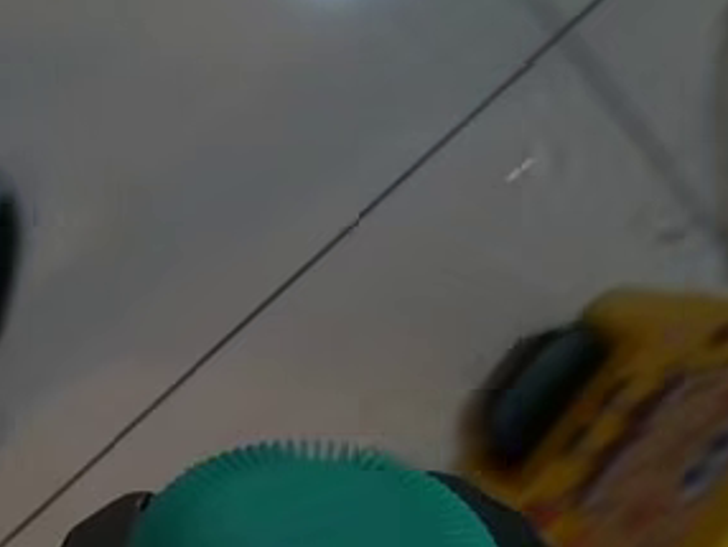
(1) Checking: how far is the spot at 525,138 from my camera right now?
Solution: 26.1 in
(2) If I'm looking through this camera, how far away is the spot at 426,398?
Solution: 25.9 in
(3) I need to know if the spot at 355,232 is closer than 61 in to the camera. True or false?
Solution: True
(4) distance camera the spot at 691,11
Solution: 26.6 in
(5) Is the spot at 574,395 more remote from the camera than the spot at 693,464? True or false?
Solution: True
